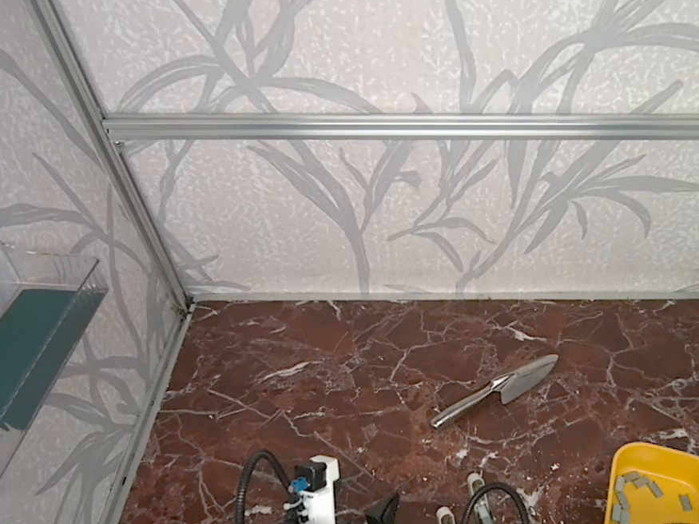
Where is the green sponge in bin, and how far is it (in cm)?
(5, 385), 62.6 cm
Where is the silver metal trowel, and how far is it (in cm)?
(511, 384), 108.1 cm
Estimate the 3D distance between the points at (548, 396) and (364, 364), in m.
0.352
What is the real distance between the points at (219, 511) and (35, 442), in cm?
27.6
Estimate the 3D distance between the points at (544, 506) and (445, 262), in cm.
53.6
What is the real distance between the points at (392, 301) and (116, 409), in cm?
55.6
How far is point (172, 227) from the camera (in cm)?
113.1
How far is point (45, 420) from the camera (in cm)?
86.3
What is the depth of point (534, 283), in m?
1.261
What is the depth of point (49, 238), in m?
0.864
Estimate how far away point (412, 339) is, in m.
1.173
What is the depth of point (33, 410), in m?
0.664
